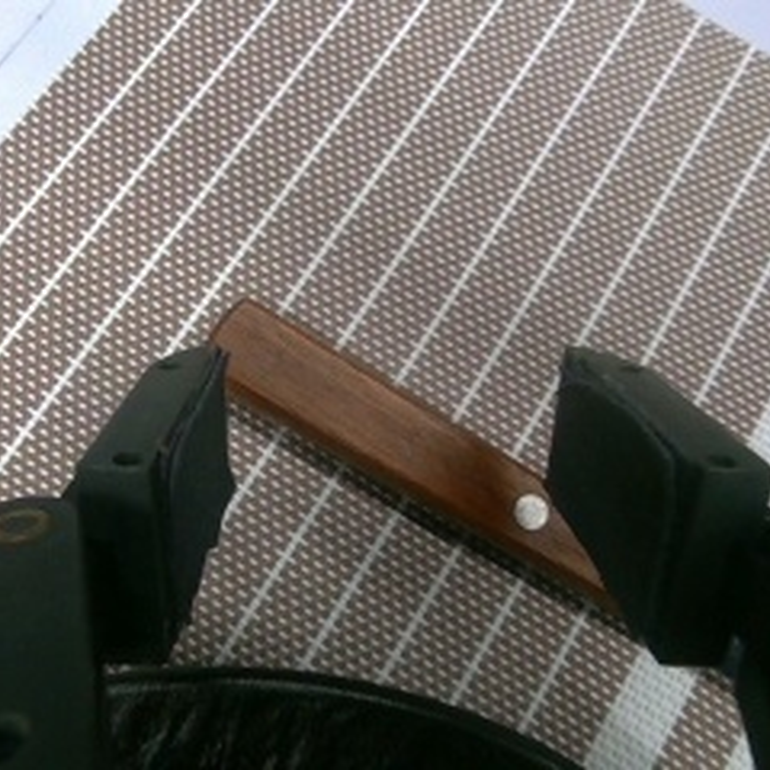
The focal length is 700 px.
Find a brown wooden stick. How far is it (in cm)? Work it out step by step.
Pixel: (296, 380)
Opposite edges: (400, 490), (442, 417)
Size in the image = √((442 - 400)² + (490 - 417)²) = 84 px
Physical size ≈ 1.4 cm
Distance = focal length · physical size / size in the image = 700 · 1.4 / 84 = 11.7 cm
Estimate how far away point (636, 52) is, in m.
0.146
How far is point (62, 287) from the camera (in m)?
0.128
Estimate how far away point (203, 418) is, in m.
0.084
